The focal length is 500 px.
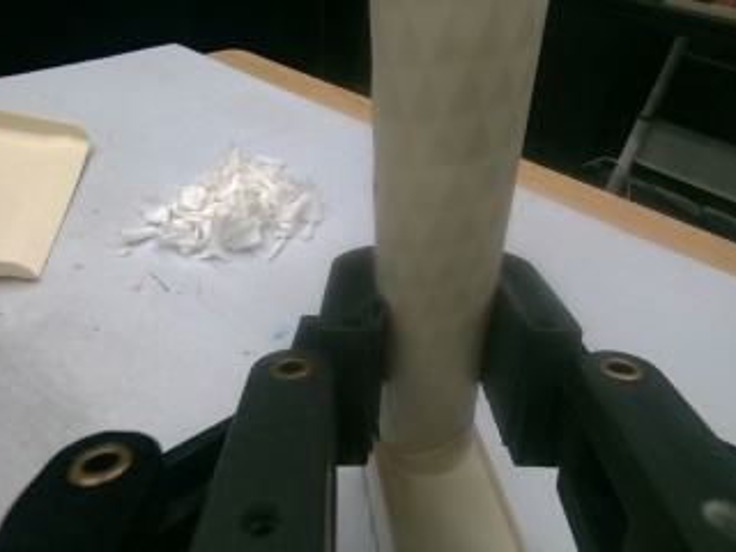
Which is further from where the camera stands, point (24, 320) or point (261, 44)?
point (261, 44)

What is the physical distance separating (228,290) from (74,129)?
227 mm

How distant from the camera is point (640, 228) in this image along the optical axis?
442 mm

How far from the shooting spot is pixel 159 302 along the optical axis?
29.8cm

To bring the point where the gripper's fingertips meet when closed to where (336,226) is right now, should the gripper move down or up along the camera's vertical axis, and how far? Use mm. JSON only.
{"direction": "up", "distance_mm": 43}

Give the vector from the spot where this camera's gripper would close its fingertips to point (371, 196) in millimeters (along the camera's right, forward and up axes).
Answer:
(-10, 300, 72)

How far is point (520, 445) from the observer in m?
0.081

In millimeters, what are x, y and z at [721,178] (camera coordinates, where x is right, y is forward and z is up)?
(1050, 1434, 290)

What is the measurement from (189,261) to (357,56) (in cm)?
133.4

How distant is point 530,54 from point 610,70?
1.755 m

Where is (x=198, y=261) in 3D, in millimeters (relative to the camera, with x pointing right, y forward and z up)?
(-110, 330, 10)

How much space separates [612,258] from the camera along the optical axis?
0.374 meters

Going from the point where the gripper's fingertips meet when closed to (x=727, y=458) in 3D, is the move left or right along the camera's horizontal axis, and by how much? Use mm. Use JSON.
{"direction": "right", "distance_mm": 26}

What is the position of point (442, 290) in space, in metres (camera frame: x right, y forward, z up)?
(0.012, 0.081, -0.002)

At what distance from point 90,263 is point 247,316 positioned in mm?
111

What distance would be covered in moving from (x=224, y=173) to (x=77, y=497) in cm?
36.4

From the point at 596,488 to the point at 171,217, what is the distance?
1.150 ft

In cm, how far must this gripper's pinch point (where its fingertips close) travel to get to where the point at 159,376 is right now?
19.4

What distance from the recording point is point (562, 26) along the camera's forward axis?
1.638 meters

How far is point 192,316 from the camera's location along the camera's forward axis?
0.958 ft

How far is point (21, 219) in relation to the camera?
347 millimetres

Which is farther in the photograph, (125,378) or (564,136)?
(564,136)

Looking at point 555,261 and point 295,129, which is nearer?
point 555,261

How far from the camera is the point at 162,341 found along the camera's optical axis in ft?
0.905

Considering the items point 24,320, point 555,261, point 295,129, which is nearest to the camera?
point 24,320

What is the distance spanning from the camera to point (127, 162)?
41.9cm

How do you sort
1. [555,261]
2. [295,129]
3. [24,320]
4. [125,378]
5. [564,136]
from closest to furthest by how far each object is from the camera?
[125,378] → [24,320] → [555,261] → [295,129] → [564,136]
